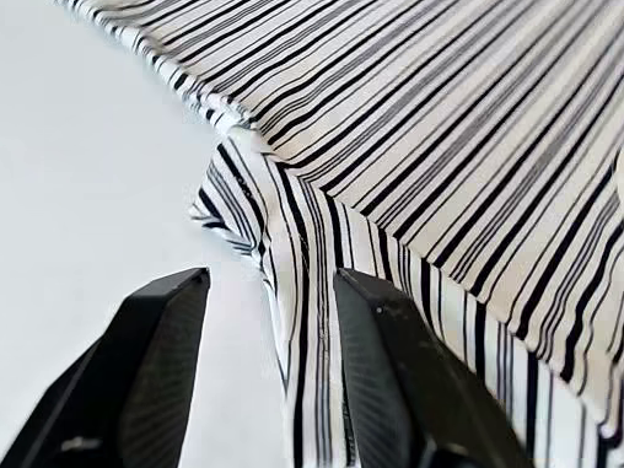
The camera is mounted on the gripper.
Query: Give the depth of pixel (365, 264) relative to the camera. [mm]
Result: It's roughly 169 mm from the lens.
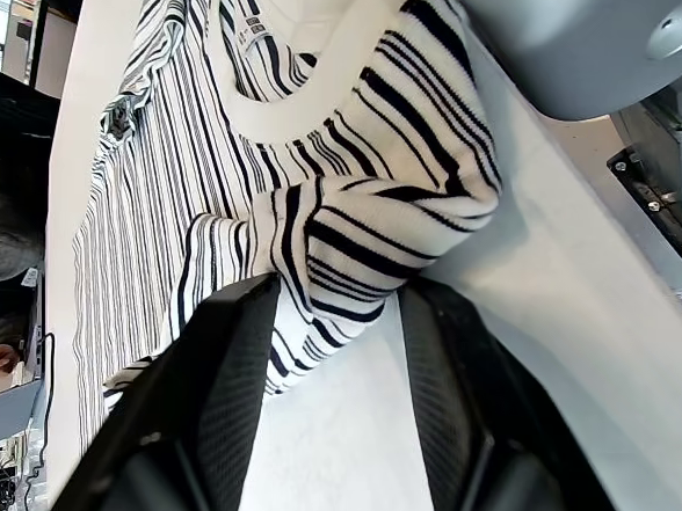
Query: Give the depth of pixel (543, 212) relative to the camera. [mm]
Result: It's roughly 82 mm from the lens.
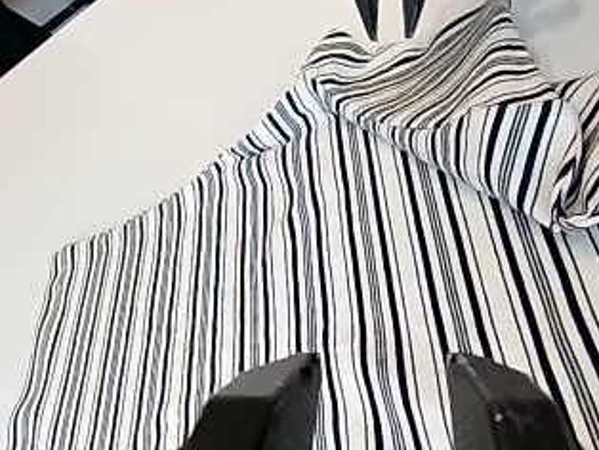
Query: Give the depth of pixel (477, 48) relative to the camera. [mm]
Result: It's roughly 330 mm from the lens.
